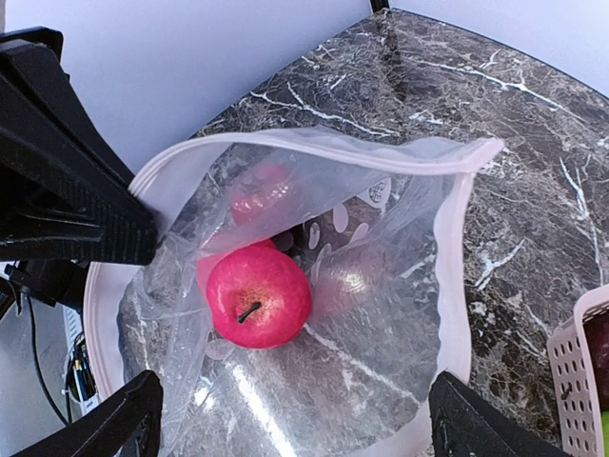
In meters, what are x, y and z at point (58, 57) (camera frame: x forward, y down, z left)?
(0.101, -0.073, 0.102)

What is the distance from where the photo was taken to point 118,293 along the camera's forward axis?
4.21 inches

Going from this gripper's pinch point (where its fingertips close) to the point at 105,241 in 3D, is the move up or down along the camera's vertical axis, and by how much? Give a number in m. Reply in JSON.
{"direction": "up", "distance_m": 0.049}

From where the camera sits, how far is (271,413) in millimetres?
266

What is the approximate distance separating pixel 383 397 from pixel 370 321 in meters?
0.070

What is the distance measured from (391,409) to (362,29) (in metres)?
0.609

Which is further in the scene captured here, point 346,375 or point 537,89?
point 537,89

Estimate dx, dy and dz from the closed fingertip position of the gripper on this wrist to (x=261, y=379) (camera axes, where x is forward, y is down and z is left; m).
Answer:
(0.193, 0.091, 0.033)

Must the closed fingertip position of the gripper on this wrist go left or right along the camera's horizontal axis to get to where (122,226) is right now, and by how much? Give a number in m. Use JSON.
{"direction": "left", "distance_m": 0.045}

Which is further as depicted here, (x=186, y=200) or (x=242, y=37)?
(x=242, y=37)

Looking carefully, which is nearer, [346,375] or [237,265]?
[237,265]

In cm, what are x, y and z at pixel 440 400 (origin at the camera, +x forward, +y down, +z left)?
(8.5, 5.3, -4.5)

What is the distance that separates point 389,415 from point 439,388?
0.182 meters

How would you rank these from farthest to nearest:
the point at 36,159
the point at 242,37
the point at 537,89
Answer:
1. the point at 242,37
2. the point at 537,89
3. the point at 36,159

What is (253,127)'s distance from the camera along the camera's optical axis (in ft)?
1.572

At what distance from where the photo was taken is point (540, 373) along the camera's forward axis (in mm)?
200

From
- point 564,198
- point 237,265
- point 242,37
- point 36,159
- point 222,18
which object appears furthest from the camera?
point 242,37

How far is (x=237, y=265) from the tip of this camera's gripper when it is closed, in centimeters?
13.2

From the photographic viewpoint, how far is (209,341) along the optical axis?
0.324 metres

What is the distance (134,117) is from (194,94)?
4.43 inches

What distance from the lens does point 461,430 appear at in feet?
0.232

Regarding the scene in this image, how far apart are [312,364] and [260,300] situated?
10.9 cm

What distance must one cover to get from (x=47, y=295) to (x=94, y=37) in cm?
37.3

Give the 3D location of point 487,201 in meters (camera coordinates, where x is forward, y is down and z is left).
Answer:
(0.292, -0.028, -0.195)

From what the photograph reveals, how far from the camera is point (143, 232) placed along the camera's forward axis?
78mm

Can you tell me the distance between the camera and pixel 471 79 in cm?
37.8

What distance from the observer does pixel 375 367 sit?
25.8cm
